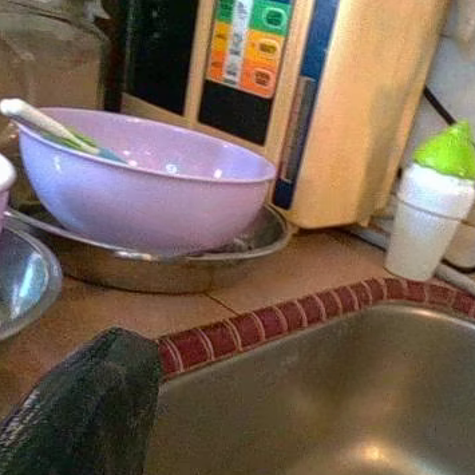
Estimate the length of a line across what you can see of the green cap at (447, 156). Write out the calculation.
Real size ≈ 3.7 cm
Edge pixels: (421, 164), (474, 148)
Size in the image = sqrt((474 - 421)^2 + (164 - 148)^2) = 55 px
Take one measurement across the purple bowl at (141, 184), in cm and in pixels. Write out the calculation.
Real size ≈ 11.9 cm
Edge pixels: (22, 156), (257, 212)
Size in the image = sqrt((257 - 22)^2 + (212 - 156)^2) = 242 px
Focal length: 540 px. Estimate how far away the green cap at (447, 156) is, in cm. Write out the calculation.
Distance = focal length * real size / size in the image = 540 * 3.7 / 55 = 36.3 cm
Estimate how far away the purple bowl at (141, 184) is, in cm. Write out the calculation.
Distance = focal length * real size / size in the image = 540 * 11.9 / 242 = 26.6 cm
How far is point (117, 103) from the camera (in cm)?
45.0
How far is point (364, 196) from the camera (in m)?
0.421
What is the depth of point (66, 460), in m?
0.063
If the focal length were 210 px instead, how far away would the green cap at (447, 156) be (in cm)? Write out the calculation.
Distance = focal length * real size / size in the image = 210 * 3.7 / 55 = 14.1 cm
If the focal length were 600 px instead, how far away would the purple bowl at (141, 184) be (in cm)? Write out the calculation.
Distance = focal length * real size / size in the image = 600 * 11.9 / 242 = 29.5 cm
